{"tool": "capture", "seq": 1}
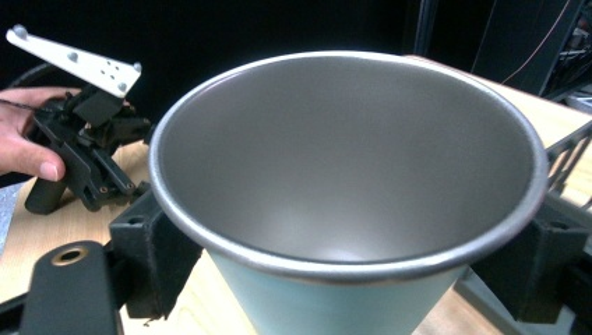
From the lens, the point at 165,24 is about 70.7 cm away.
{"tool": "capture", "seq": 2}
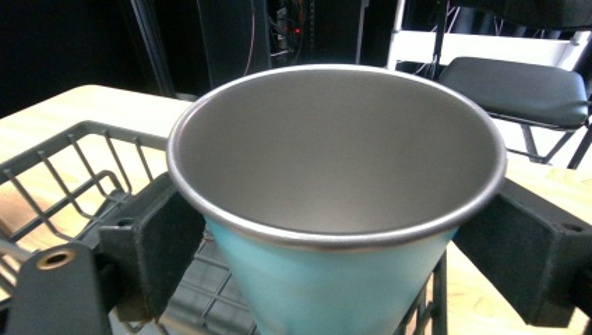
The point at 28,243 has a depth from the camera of 25.6 cm.
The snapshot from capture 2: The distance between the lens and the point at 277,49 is 181.3 cm.
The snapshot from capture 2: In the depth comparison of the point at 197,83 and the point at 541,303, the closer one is the point at 541,303.
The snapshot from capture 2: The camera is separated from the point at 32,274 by 5.4 cm.
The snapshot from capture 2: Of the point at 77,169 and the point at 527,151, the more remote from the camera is the point at 527,151.
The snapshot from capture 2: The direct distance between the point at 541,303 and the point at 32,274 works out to 9.9 cm.
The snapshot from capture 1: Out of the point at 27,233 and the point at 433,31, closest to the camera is the point at 27,233.
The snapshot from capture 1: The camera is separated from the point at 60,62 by 22.6 cm.
